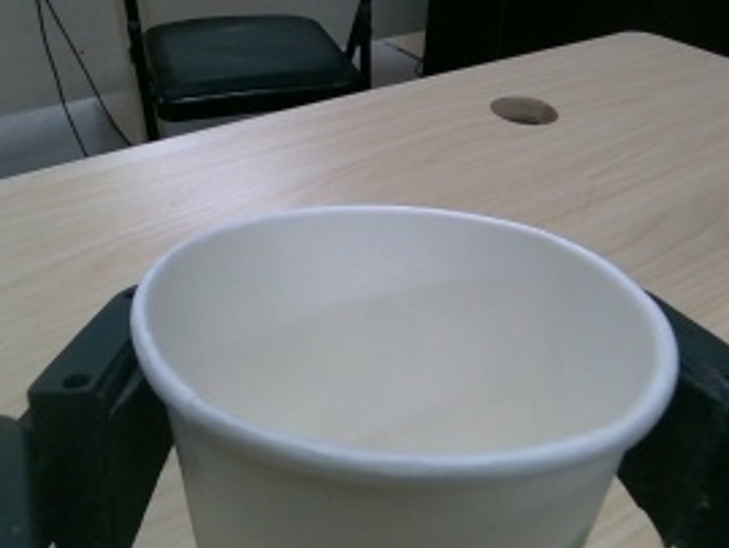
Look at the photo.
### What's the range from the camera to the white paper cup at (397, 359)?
0.111 m.

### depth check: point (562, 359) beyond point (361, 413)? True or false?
False.

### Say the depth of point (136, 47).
1.004 m.

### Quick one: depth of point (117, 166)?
0.352 m.

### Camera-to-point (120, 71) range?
1.333 m.

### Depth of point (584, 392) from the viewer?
0.087 m.

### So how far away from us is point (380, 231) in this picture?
0.104 m.

